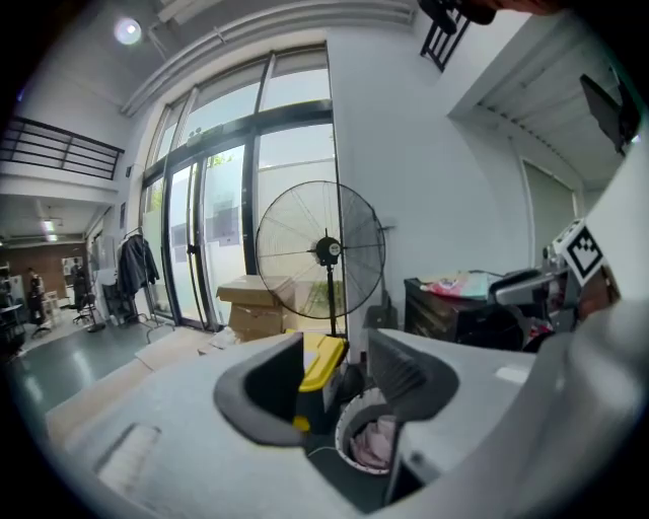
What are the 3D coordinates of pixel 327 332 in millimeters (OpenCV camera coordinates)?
(-40, 830, 1558)

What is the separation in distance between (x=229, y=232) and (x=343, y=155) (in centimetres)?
143.6

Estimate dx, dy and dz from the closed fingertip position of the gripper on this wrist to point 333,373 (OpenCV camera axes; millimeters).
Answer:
(4, 521, 533)

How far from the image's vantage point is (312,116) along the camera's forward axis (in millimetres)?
1351

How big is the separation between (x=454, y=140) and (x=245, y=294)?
2.304m

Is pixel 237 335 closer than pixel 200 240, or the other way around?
pixel 237 335

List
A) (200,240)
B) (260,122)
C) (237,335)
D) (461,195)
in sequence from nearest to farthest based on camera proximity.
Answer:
(237,335), (461,195), (260,122), (200,240)

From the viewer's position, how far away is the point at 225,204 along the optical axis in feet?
5.018

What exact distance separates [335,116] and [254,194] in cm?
110.7

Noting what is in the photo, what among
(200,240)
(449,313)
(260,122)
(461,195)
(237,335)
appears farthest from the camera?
(200,240)

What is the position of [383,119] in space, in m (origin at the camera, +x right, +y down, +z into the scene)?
(0.471, -1.227, 1.044)

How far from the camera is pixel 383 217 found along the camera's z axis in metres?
1.131

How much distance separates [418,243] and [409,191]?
1.419ft

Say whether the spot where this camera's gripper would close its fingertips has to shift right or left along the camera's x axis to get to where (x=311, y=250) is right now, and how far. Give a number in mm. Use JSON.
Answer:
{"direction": "left", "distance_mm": 114}

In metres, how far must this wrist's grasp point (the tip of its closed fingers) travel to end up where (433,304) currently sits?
0.649

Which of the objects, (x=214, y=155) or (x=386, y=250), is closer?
(x=386, y=250)

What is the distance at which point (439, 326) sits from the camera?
1.685 ft

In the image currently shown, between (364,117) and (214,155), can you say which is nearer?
(364,117)

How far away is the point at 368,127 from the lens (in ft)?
3.488

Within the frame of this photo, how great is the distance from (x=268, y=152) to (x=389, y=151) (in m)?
1.321

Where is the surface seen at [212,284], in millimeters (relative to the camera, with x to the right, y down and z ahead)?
(-1504, 352, 1647)

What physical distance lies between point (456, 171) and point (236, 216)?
2.271m

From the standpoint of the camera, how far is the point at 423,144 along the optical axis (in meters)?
1.047

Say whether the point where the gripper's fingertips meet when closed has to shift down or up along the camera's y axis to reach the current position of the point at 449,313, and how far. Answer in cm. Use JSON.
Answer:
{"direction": "down", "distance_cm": 15.4}

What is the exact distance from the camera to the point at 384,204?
1.122m

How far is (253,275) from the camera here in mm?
1525

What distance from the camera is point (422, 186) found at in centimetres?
108.6
